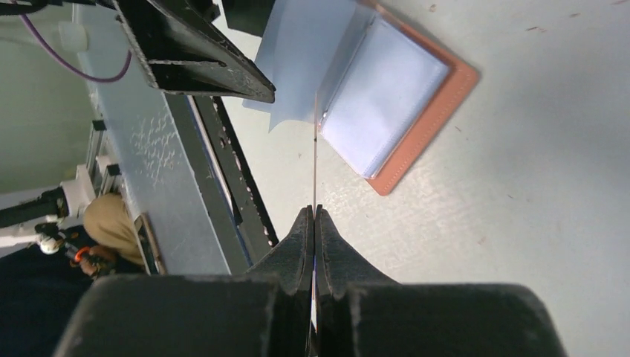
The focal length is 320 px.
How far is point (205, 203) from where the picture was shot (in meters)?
0.458

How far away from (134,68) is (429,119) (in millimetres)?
559

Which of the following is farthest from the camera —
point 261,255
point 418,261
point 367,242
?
point 261,255

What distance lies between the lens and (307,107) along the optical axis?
0.248 metres

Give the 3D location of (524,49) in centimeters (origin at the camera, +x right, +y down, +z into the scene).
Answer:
(10.6, -6.6, 16.2)

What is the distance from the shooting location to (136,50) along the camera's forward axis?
0.192 m

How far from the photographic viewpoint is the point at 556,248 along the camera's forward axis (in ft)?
0.555

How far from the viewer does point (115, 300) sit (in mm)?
31

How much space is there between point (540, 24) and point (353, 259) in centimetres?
15.6

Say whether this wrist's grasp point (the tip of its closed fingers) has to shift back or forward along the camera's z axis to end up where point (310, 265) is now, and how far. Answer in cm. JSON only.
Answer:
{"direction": "back", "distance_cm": 6.6}

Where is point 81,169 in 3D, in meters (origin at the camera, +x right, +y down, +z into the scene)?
(-0.715, -0.029, 0.960)

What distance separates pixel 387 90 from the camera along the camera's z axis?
0.210 meters

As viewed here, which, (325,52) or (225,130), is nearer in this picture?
(325,52)

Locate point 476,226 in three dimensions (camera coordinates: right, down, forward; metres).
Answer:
(0.098, 0.030, 0.197)

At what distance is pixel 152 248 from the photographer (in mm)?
667

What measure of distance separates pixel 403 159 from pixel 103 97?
79.1 centimetres

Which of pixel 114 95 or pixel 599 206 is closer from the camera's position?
pixel 599 206

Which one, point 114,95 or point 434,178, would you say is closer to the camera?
point 434,178

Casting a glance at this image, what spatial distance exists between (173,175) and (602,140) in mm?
530

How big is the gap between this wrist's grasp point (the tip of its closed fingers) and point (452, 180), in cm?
10.3

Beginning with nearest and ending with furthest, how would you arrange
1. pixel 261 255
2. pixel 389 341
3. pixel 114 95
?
pixel 389 341 < pixel 261 255 < pixel 114 95

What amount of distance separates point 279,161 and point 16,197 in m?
2.043

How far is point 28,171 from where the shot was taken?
1.634 metres

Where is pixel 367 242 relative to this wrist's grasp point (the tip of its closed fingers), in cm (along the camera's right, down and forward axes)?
(4.2, 3.6, 11.4)

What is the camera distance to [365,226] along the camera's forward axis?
0.261 m

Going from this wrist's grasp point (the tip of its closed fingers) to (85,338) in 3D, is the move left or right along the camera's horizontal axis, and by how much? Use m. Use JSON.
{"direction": "left", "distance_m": 0.020}
